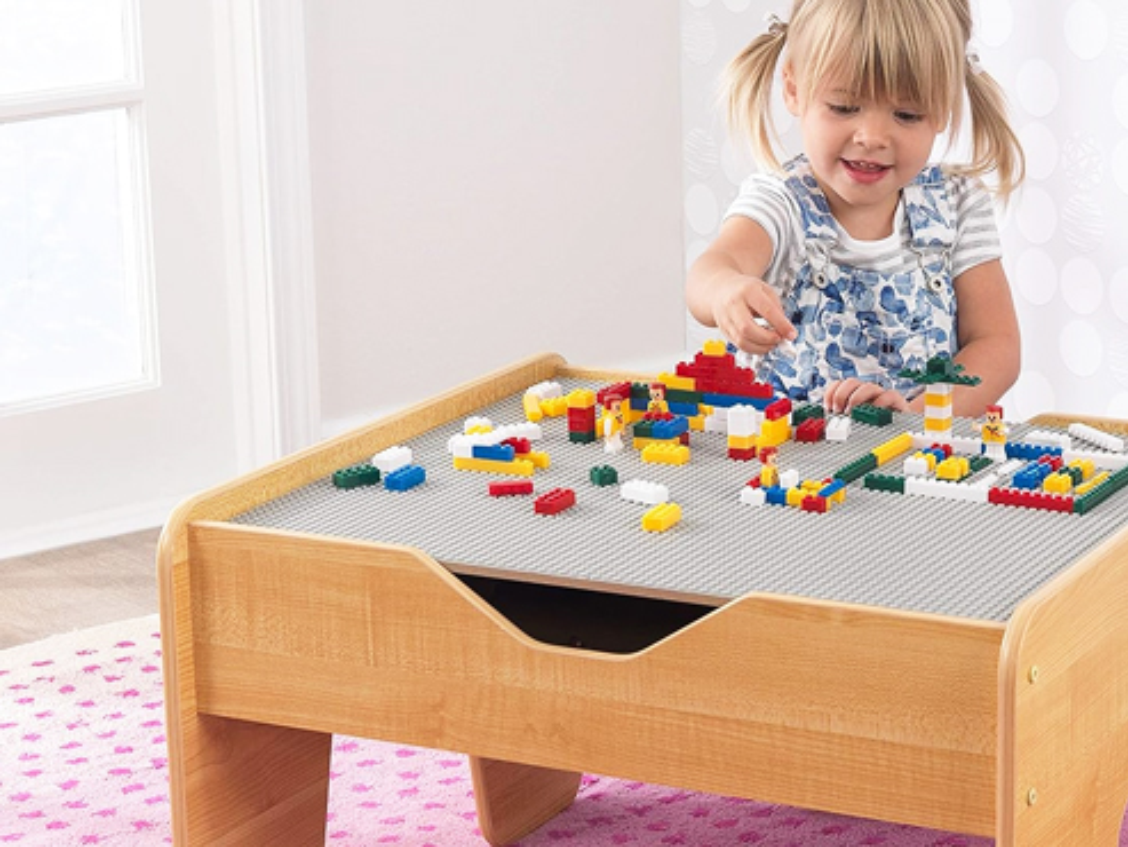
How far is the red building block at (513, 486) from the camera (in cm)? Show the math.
Edge pixels: (486, 488), (534, 486)
Actual size ≈ 3.7 cm
Size in the image = sqrt((534 - 486)^2 + (488 - 486)^2) = 48 px
Focal length ≈ 3380 px
Depth = focal length * actual size / size in the image = 3380 * 3.7 / 48 = 260.5 cm
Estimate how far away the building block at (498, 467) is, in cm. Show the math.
Edge pixels: (452, 462), (535, 469)
Actual size ≈ 6.8 cm
Size in the image = sqrt((535 - 452)^2 + (469 - 462)^2) = 83 px
Depth = focal length * actual size / size in the image = 3380 * 6.8 / 83 = 276.9 cm
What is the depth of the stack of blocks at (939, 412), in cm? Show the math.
Edge pixels: (937, 383), (939, 436)
Actual size ≈ 4.4 cm
Size in the image = sqrt((939 - 937)^2 + (436 - 383)^2) = 53 px
Depth = focal length * actual size / size in the image = 3380 * 4.4 / 53 = 280.6 cm
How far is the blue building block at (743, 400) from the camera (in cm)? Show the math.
Edge pixels: (701, 396), (776, 399)
Actual size ≈ 6.5 cm
Size in the image = sqrt((776 - 701)^2 + (399 - 396)^2) = 75 px
Depth = focal length * actual size / size in the image = 3380 * 6.5 / 75 = 292.9 cm
